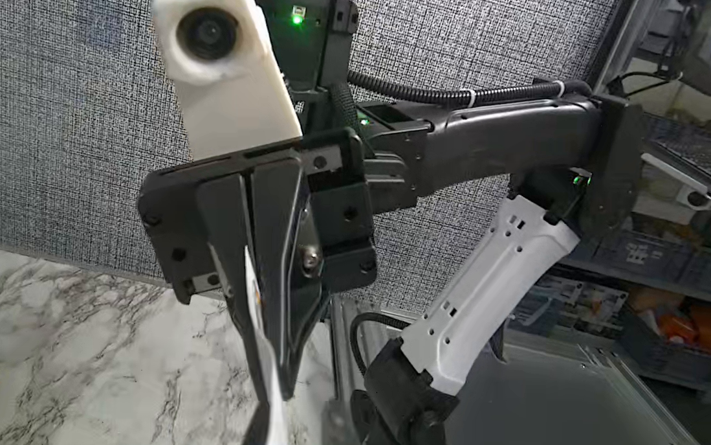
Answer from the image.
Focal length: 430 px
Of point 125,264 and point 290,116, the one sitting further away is point 125,264.
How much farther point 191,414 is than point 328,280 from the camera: 0.31 m.
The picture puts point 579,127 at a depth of 0.37 m.
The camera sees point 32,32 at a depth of 0.55 m.
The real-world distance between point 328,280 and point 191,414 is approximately 0.40 m.
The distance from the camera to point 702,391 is 2.45 m.
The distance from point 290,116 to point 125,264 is 0.68 m.
